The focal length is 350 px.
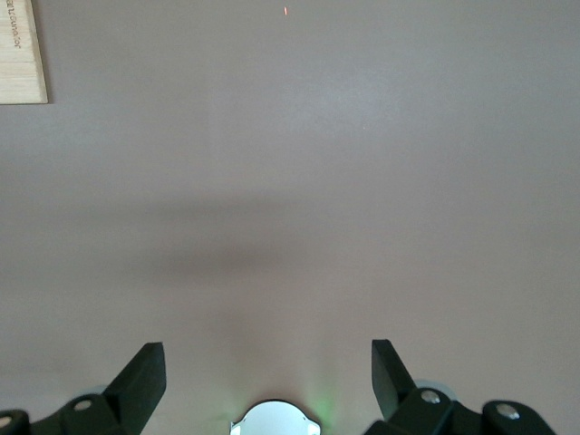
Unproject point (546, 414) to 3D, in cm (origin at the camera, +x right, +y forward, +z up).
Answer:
(53.8, 73.6, -41.4)

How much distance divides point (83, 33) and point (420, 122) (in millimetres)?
581

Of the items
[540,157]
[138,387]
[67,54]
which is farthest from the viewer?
[540,157]

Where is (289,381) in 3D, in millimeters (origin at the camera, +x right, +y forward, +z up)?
(-6, 722, -337)

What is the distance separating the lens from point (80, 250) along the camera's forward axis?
0.656 m

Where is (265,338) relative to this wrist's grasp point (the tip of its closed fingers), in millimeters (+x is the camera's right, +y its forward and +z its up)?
(-43, 534, -179)

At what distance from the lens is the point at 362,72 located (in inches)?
22.94

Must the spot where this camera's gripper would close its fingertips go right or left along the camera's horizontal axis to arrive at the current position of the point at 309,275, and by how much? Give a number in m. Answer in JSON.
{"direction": "right", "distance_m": 0.043}

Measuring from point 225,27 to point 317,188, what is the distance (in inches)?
12.09

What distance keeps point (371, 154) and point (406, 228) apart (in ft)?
0.501

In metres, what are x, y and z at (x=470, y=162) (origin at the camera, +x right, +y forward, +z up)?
(0.316, 0.617, 0.100)

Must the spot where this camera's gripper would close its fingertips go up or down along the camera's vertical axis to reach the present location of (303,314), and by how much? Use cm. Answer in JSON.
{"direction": "down", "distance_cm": 12.8}

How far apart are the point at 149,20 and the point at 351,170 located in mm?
415

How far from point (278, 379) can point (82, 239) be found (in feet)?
1.546

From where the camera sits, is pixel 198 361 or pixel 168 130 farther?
pixel 198 361

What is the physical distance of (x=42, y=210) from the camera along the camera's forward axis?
2.094 ft

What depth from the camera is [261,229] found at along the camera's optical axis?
646 millimetres

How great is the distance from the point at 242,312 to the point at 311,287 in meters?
0.143

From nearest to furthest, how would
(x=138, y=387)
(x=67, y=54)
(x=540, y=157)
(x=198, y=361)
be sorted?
(x=138, y=387) → (x=67, y=54) → (x=540, y=157) → (x=198, y=361)

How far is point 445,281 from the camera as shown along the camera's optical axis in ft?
2.193

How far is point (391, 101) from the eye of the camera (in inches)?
23.36

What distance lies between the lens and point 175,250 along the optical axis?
2.152 feet

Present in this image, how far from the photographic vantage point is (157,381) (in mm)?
141

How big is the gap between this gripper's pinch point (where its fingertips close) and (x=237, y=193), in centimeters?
48.6

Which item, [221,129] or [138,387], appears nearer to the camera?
[138,387]

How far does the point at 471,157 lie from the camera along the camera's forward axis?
615 millimetres
